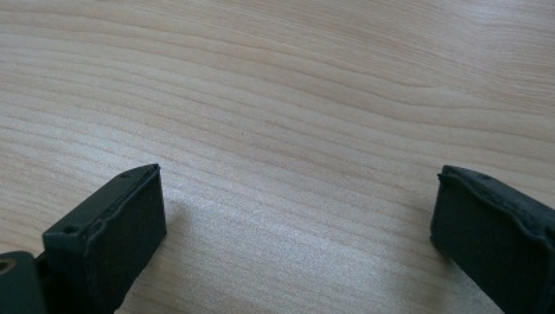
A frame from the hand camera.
Input: Point 354,302 is how far from the camera, in millimetres?
Output: 93 mm
Input: Work out how far point 209,20 is from point 169,216. (Unit: millimetres)
Output: 97 mm
Input: Which one is farther, camera-wise: point 36,143 or point 155,303?
Output: point 36,143
Input: Could you estimate how far point 209,20 is from the camera, in millimetres?
Output: 146 mm
Input: How far off is point 155,303 from point 169,156, in millimetres?
Output: 51 mm
Input: What's the depth of point 169,216 in this frame, in millimetres?
Output: 103 mm
